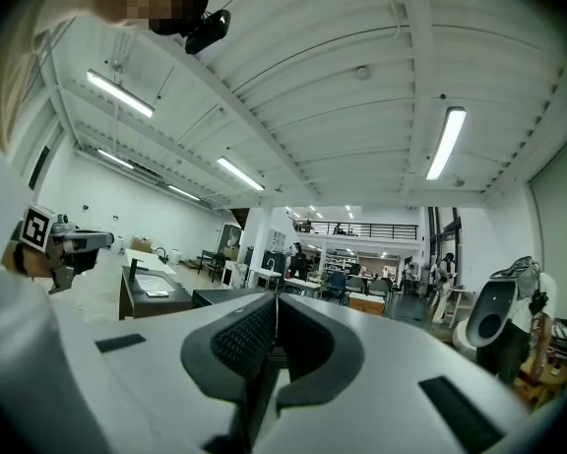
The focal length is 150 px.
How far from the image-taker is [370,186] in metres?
2.70

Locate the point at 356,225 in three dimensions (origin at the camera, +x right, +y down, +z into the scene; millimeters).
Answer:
(2210, -48, 4242)

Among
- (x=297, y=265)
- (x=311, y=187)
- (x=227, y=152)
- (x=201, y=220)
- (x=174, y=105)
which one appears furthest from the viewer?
(x=201, y=220)

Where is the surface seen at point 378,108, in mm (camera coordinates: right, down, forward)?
(1033, -1258, 1178)

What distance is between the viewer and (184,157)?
257.8cm

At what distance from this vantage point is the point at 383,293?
114.97 inches

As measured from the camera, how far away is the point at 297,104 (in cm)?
138.8

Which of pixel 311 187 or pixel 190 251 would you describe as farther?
pixel 190 251

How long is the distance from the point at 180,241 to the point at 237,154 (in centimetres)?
417.2

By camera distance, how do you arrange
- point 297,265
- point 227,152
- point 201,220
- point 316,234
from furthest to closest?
1. point 201,220
2. point 316,234
3. point 297,265
4. point 227,152

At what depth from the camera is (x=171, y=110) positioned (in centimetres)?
154.1

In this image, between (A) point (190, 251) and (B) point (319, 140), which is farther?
(A) point (190, 251)

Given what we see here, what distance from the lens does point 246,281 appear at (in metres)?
3.82

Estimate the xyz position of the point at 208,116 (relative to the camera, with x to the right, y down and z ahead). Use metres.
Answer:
(-1.080, -1.579, 1.689)

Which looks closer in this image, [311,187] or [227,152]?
[227,152]

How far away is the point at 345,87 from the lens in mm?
1062

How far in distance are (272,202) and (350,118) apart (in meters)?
3.09

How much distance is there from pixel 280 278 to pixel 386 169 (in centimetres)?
328.1

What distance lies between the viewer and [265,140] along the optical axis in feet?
6.05

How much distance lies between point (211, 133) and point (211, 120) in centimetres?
30.2

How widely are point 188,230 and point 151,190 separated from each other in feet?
6.51

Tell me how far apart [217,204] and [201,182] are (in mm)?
1152

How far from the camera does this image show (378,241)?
3952 mm
